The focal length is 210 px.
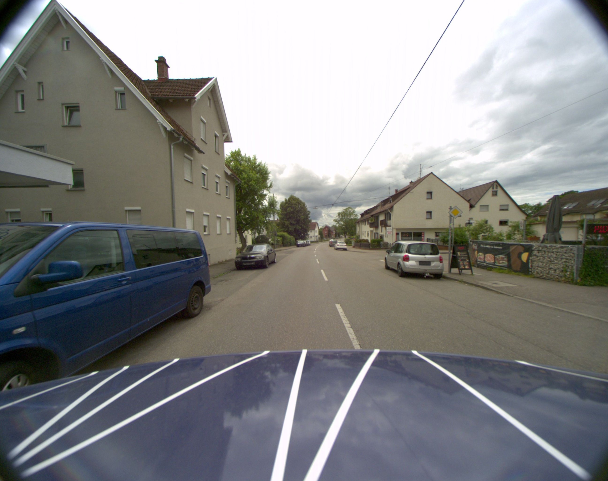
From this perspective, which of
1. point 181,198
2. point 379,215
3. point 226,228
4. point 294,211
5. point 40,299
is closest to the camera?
point 40,299

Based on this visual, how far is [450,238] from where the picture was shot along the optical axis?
81.8 feet

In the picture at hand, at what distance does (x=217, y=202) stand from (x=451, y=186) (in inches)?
1199

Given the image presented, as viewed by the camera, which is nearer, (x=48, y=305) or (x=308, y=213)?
(x=48, y=305)

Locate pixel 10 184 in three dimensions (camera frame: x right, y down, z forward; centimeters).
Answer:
(-583, -114, 422)

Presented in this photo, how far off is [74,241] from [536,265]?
12506 millimetres

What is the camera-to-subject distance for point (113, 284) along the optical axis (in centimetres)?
275

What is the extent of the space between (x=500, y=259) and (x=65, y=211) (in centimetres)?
2021

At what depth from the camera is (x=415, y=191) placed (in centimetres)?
2997

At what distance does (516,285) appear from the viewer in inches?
300

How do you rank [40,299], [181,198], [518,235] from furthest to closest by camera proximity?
[518,235]
[181,198]
[40,299]

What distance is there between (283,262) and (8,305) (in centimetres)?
1508

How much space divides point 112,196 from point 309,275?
10.1 metres

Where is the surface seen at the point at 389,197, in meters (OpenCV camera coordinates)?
(13.90, -7.39, 35.12)

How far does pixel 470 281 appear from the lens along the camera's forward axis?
8.60m

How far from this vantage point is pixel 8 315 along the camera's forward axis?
1.77 meters

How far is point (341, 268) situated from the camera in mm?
12764

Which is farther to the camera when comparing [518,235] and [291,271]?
[518,235]

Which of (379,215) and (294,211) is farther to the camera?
(294,211)

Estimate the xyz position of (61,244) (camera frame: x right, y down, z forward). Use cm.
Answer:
(-261, 2, 229)

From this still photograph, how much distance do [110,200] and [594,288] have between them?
1873 cm

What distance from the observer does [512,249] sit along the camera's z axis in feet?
29.0

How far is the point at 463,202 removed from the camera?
29351 mm
